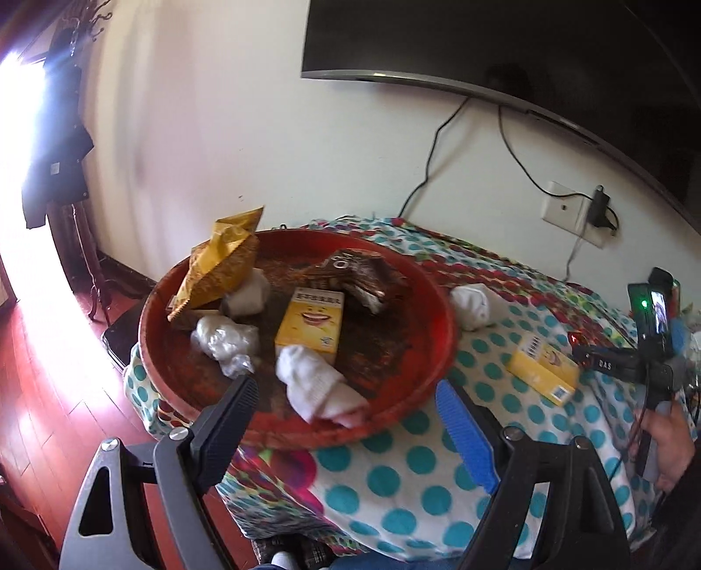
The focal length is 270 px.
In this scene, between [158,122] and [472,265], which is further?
[158,122]

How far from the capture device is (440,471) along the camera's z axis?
163 millimetres

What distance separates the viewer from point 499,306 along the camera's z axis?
11.45 inches

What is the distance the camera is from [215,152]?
2.062ft

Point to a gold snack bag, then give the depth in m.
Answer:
[221,263], 0.212 m

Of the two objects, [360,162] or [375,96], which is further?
[360,162]

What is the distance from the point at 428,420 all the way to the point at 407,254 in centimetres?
31.2

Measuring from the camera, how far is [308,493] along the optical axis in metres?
0.151

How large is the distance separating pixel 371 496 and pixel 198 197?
2.998 ft

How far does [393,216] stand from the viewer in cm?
55.8

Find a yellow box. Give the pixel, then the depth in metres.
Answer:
(311, 325), 0.237 metres

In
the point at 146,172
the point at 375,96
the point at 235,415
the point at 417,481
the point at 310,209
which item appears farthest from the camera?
the point at 146,172

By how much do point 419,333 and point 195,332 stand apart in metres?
0.230

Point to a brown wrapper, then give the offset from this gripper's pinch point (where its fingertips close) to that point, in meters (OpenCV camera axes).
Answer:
(359, 276), offset (0.014, -0.058, 0.121)

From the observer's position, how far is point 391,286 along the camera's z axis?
0.867 ft

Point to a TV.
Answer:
[526,53]

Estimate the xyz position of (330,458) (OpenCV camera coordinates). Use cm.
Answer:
(-1.1, 11.2, 16.9)

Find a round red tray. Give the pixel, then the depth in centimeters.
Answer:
[443,307], 26.9 centimeters

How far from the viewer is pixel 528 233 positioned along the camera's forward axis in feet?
1.475

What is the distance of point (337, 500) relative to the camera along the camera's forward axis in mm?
147

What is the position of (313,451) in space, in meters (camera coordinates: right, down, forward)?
(-0.023, 0.107, 0.172)

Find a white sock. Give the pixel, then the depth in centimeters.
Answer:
[320,388], 17.5 centimeters

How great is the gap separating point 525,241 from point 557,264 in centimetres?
9.6
